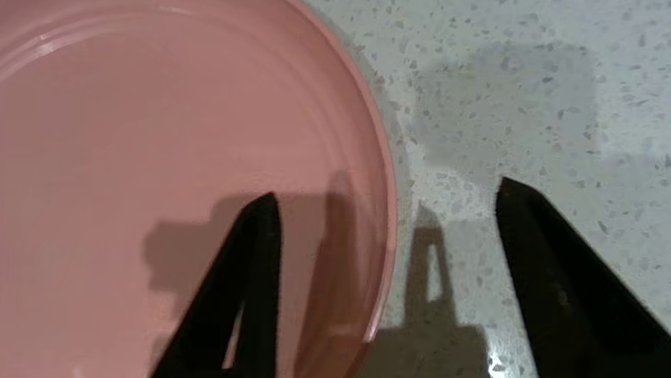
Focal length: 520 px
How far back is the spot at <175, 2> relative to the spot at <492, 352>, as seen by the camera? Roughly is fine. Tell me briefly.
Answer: About 3 cm.
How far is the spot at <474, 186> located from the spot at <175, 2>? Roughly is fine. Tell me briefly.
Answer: Just about 14 cm.
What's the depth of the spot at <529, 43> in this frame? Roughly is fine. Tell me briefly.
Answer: That's 20 cm.
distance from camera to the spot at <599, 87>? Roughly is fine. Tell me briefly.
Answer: 20 cm.
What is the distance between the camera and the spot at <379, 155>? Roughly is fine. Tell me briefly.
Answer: Its depth is about 17 cm.
